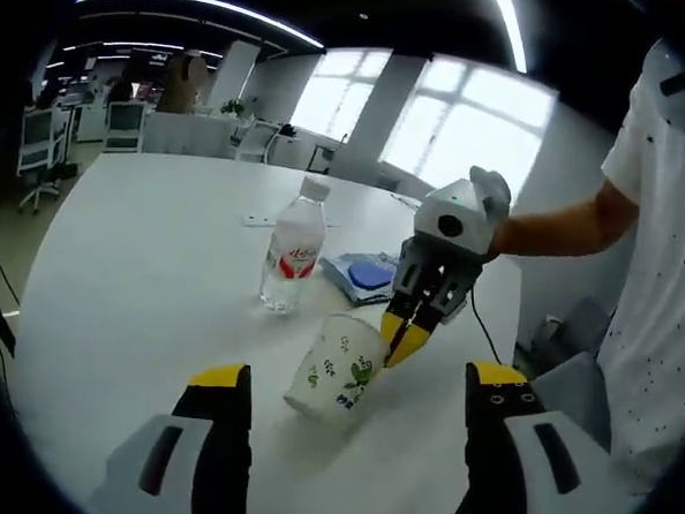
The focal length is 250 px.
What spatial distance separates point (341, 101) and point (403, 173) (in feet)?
5.81

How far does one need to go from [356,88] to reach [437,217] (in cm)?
396.6

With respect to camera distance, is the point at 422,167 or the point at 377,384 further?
the point at 422,167

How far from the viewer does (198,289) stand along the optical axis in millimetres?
281

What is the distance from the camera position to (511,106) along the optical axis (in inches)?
70.56

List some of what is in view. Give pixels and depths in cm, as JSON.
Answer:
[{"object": "tilted paper cup", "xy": [336, 371], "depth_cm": 16.7}]

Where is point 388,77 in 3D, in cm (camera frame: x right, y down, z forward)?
(59.9, -256.6, 272.5)

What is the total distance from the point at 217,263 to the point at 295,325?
0.16m

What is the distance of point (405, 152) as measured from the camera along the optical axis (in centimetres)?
277.4

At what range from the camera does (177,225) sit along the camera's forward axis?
0.38 m

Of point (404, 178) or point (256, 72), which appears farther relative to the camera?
point (256, 72)

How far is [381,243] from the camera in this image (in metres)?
0.70

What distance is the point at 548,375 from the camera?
0.25 m

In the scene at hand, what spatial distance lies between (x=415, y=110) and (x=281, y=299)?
3.17 m

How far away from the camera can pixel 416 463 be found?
0.570ft

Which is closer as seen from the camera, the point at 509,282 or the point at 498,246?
the point at 498,246

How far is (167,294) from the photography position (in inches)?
9.75

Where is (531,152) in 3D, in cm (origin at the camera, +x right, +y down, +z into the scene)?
(191.2, -109.4, 175.7)
